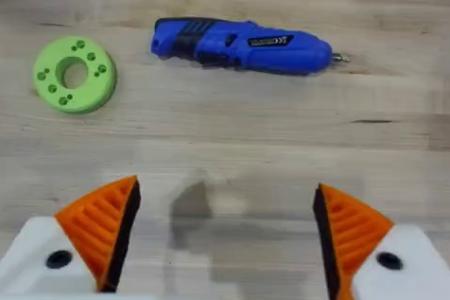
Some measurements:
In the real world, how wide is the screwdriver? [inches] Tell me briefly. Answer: Close to 2.0 in.
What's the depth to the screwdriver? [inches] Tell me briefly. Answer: Estimated at 15.1 in.
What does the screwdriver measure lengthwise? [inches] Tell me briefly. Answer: 9.1 in.
